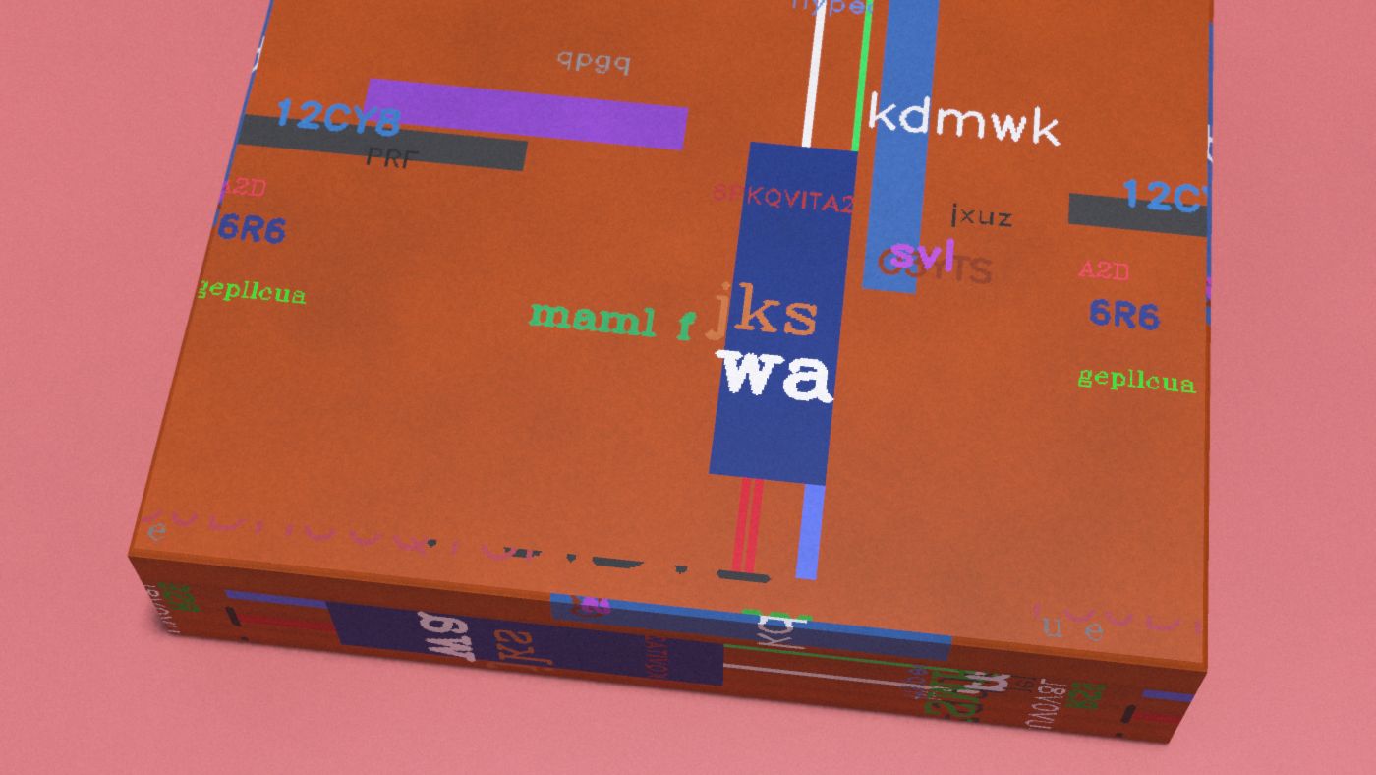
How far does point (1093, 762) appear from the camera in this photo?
29.8 cm

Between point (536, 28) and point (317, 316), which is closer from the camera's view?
point (317, 316)

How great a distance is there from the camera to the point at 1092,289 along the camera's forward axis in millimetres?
301

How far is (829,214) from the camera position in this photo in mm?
306

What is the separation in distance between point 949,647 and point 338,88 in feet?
0.383

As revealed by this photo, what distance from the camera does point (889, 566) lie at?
0.924 feet

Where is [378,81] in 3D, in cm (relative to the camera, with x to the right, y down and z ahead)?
(-4.4, -4.3, 31.7)

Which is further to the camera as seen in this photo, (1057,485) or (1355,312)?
(1355,312)

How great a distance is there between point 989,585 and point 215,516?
0.321 ft

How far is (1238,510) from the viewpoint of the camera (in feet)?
1.035

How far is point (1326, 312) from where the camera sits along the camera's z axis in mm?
331

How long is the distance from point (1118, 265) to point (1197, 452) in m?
0.029

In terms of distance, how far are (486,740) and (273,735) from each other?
0.028m

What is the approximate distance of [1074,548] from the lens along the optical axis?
11.13 inches

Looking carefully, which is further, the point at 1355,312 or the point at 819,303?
the point at 1355,312

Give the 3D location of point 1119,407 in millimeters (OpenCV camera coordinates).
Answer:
(56, 3, 292)

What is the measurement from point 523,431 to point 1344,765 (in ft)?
0.384

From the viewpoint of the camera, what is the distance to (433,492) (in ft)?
0.941

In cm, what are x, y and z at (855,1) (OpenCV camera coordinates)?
(2.4, -5.5, 32.4)

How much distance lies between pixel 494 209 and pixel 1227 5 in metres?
0.128

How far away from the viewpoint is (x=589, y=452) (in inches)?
11.39
